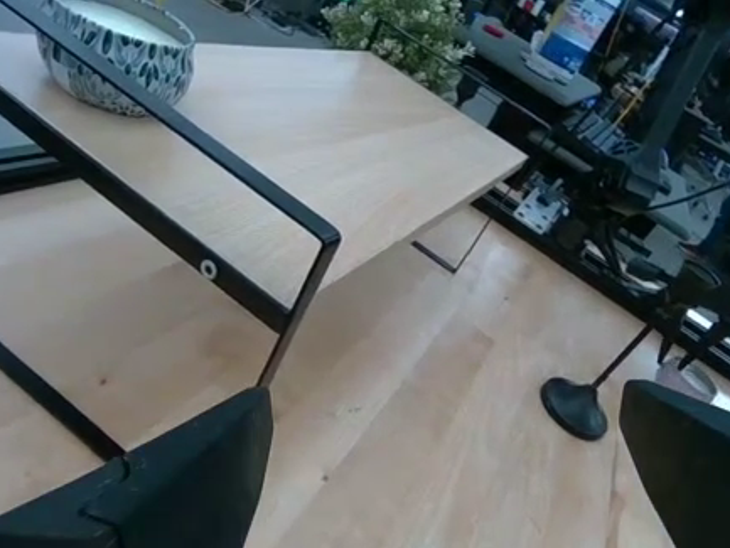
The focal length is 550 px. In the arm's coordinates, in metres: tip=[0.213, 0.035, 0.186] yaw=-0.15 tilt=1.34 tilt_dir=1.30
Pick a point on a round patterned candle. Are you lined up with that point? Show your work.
Round patterned candle: at (123, 26)
Spot straight below the gripper: below the image
Offset right in the image ~ -0.129 m
Offset up in the image ~ 0.172 m
Image right, in the arm's axes = (cos(yaw), sin(yaw)) = (cos(-0.15), sin(-0.15)) = (0.989, -0.149)
Image up, in the arm's axes = (-sin(yaw), cos(yaw)) = (0.149, 0.989)
Move = offset right * image right + offset up * image up = -0.129 * (0.989, -0.149) + 0.172 * (0.149, 0.989) = (-0.102, 0.189) m
New position = tip + move = (0.213, 0.035) + (-0.102, 0.189) = (0.111, 0.224) m
Distance to move = sqrt((-0.102)**2 + 0.189**2) = 0.215 m
Lined up (within 0.02 m)? 0.215 >= 0.02, so no
